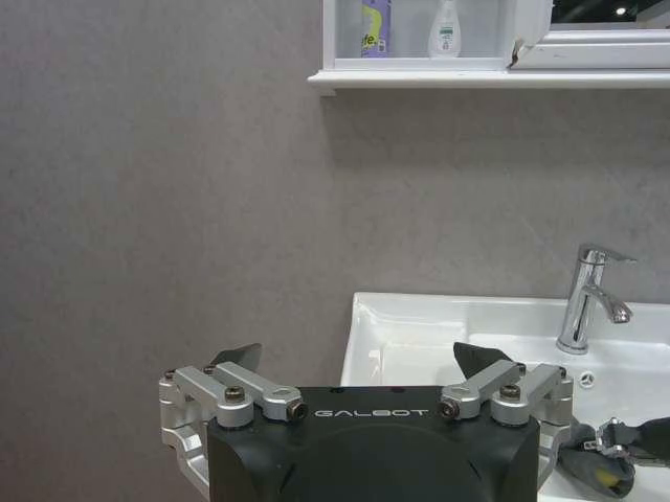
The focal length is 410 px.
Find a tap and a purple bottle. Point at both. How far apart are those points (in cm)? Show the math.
Tap: pixel (587, 292), depth ≈ 67.3 cm
Purple bottle: pixel (373, 49), depth ≈ 63.2 cm
Gap in the image plane ≈ 52.0 cm
Depth gap = 67.3 - 63.2 = 4.1 cm
Distance = √(gap in the image plane² + depth gap²) = √(52.0² + 4.1²) = 52.2 cm
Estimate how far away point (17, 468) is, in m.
1.020
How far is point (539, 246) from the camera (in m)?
0.763
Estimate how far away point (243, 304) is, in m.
0.853
